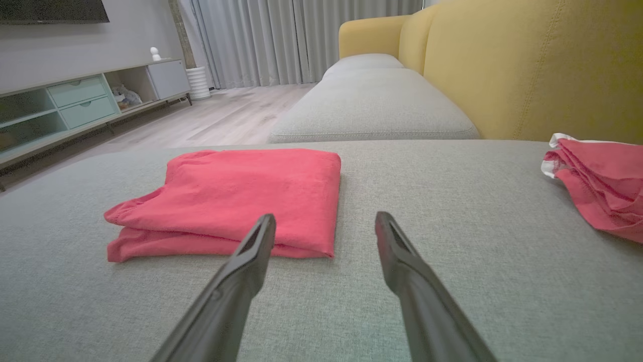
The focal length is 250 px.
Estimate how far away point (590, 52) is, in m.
0.402
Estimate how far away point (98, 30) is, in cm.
205.5
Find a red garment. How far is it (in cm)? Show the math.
Position in the image: (228, 186)
Opposite edges: (113, 207), (338, 202)
Size in pixels = √((338 - 113)² + (207 - 202)²) = 225 px
True size ≈ 21.7 cm
Distance = focal length × true size / size in pixels = 250 × 21.7 / 225 = 24.1 cm
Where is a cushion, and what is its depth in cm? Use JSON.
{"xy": [376, 103], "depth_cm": 68.8}
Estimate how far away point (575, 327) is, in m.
0.150
